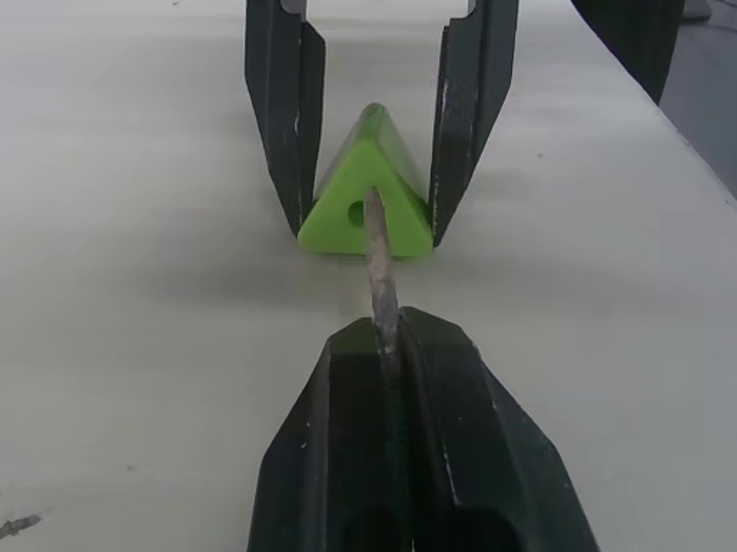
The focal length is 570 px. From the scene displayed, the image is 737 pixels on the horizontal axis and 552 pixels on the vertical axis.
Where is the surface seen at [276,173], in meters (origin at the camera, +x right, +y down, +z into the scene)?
(-0.021, -0.023, 0.127)

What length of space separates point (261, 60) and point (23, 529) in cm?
10.1

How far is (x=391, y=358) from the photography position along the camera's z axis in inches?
3.20

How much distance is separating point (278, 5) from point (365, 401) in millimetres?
94

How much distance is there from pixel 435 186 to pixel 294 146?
33 millimetres

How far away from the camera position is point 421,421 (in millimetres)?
67

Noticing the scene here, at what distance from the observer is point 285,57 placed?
0.402ft

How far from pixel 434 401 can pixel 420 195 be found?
75mm

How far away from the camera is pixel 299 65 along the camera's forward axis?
0.405 ft

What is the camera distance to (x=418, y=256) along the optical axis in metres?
0.140

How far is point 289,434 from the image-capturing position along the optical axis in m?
0.070

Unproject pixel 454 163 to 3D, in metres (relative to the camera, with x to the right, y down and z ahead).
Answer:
(0.019, -0.025, 0.127)

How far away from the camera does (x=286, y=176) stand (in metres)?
0.127

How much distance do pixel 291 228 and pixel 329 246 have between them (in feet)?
0.033

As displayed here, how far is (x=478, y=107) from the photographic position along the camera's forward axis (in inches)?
4.89

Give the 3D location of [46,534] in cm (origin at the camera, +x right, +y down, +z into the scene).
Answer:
(-5.3, 4.3, 8.9)

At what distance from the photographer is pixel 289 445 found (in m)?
0.067
